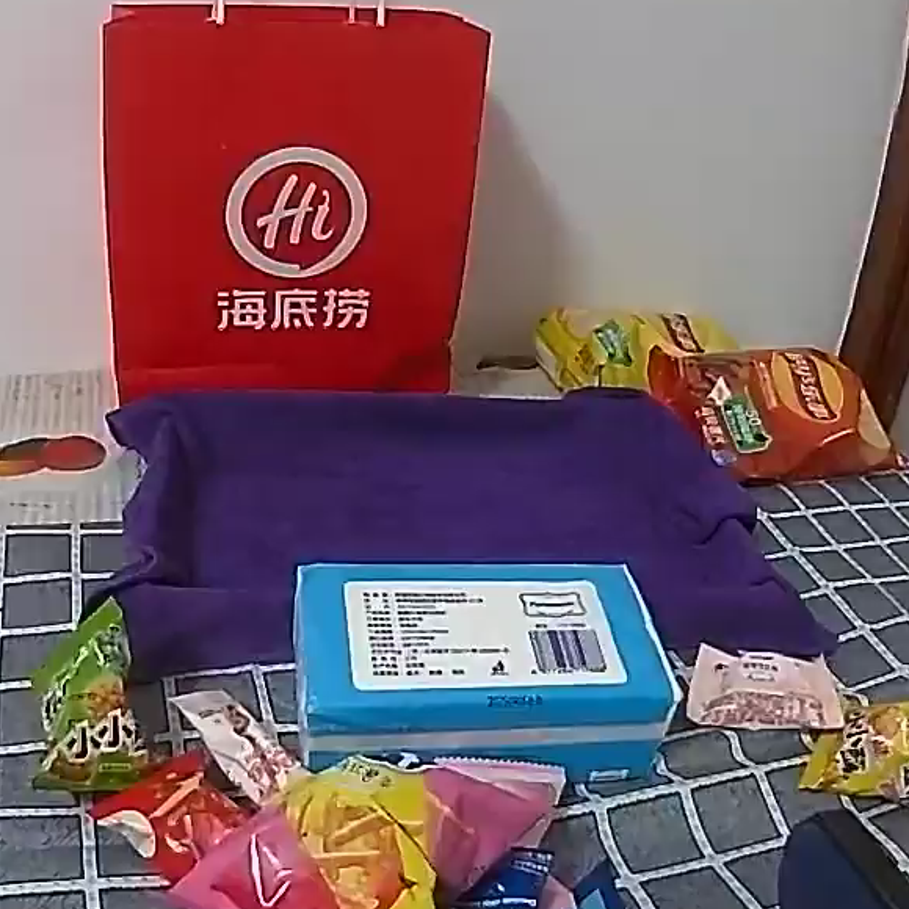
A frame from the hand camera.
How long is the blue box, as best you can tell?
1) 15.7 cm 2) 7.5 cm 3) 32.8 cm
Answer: 1
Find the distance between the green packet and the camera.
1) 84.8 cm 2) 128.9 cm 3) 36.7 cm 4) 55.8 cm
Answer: 3
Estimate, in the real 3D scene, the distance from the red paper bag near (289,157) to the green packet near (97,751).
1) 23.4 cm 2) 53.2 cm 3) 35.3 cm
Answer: 3
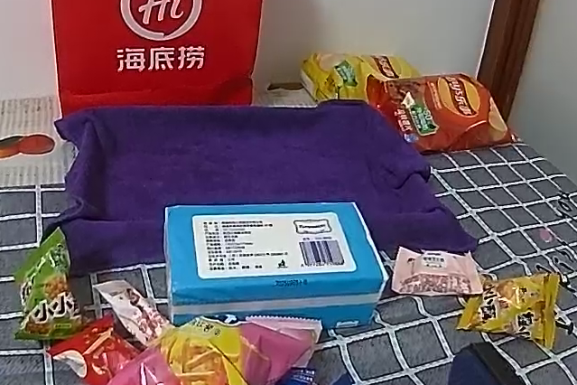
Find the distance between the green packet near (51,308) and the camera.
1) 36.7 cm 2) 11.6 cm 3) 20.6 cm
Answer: 1
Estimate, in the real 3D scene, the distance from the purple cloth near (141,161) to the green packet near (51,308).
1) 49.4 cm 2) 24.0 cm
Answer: 2
